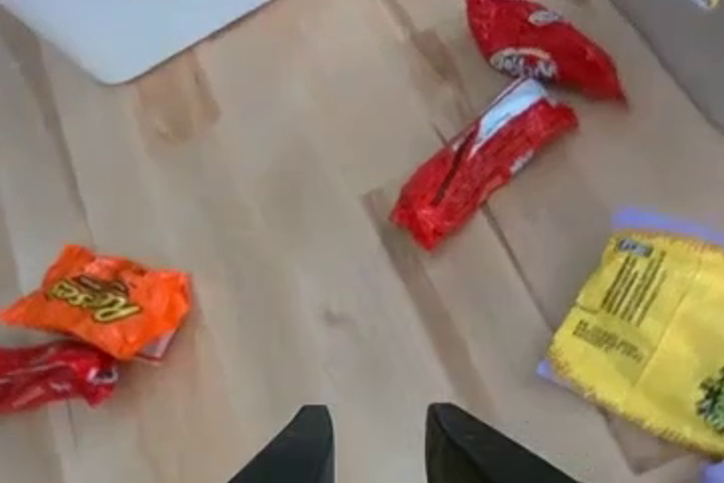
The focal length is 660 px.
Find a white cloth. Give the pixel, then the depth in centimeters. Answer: I don't see any white cloth in this image.
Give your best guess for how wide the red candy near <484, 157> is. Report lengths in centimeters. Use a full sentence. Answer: The width of the red candy near <484, 157> is 2.6 cm.
